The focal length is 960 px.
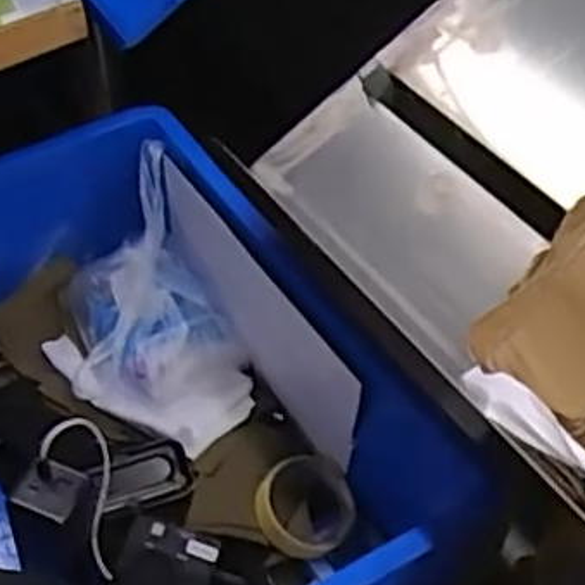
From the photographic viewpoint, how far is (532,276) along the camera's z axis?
2.080 feet

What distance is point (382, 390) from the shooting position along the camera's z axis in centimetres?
75.4

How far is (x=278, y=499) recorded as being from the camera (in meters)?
0.785

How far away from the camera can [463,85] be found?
2.502 feet

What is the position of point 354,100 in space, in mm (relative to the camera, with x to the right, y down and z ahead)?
(47, -149, 772)

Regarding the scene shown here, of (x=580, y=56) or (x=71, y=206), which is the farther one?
(x=71, y=206)

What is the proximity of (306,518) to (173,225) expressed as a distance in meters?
0.312

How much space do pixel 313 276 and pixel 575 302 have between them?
0.210 metres

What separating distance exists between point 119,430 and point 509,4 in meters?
0.479

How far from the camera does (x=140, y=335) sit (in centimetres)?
86.2

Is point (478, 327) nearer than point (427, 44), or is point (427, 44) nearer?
point (478, 327)

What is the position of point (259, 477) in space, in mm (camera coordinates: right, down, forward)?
(-28, 156, 800)

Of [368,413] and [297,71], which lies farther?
[297,71]

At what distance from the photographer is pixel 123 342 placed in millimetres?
869

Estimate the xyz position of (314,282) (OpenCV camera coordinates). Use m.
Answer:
(0.017, -0.007, 0.749)

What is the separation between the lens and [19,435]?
33.38 inches

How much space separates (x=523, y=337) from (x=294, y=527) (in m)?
0.282

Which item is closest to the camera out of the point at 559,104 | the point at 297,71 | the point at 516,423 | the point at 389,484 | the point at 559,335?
the point at 516,423

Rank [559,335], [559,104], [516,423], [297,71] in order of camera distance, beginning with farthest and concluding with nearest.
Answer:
1. [297,71]
2. [559,104]
3. [559,335]
4. [516,423]

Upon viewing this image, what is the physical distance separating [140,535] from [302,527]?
0.135 m

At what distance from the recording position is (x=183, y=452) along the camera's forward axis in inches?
32.12

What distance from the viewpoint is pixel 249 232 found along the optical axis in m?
0.797

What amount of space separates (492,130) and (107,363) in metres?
0.390
